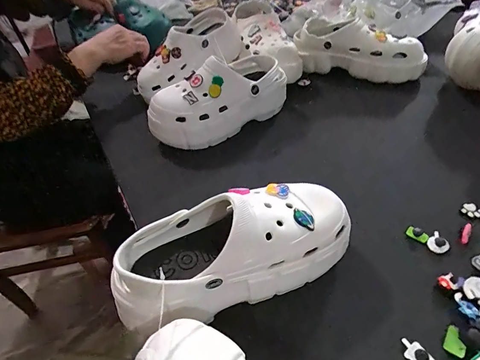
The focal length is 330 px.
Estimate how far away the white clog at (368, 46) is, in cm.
66.9
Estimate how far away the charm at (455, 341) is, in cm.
30.1
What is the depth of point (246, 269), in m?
0.290
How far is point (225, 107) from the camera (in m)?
0.515
